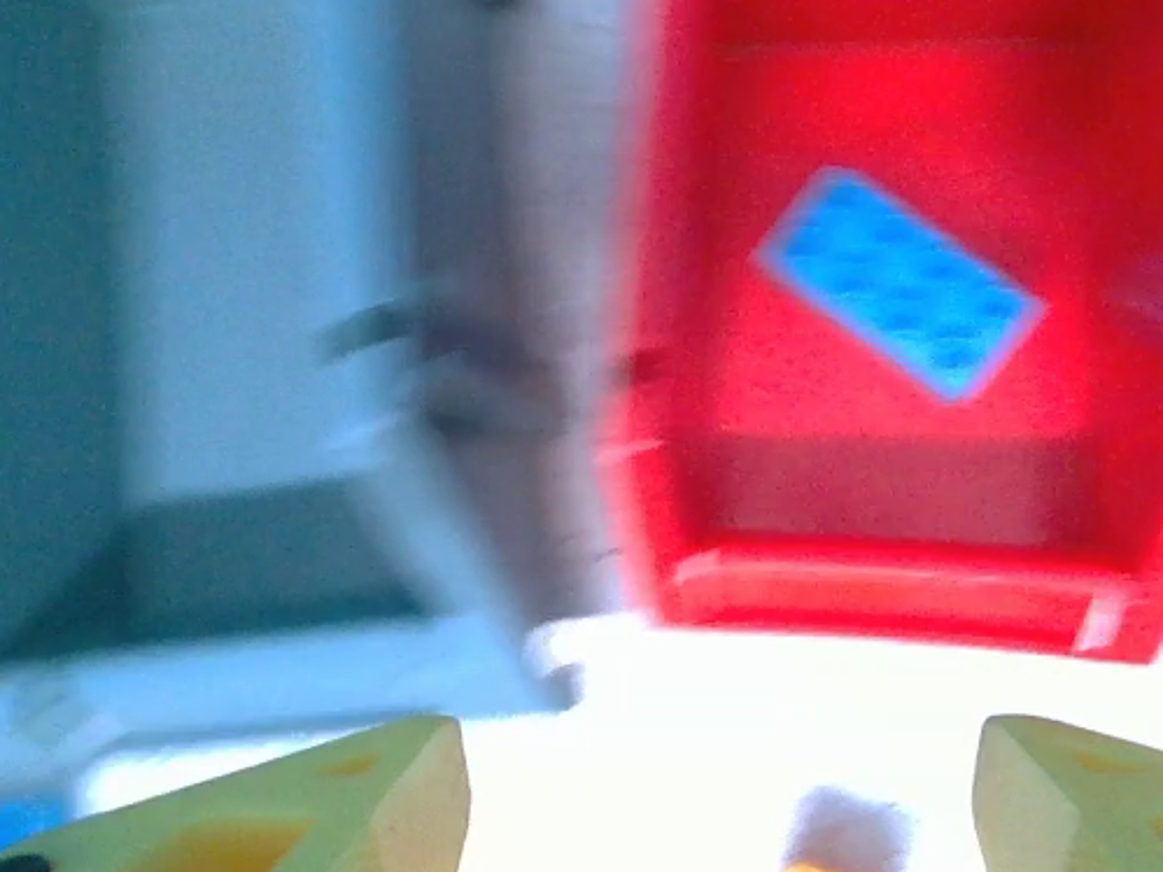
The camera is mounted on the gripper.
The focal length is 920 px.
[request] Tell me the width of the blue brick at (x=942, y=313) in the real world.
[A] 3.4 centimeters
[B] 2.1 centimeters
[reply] [A]
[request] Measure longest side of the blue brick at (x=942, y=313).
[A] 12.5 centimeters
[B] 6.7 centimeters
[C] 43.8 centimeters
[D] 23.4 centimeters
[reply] [B]
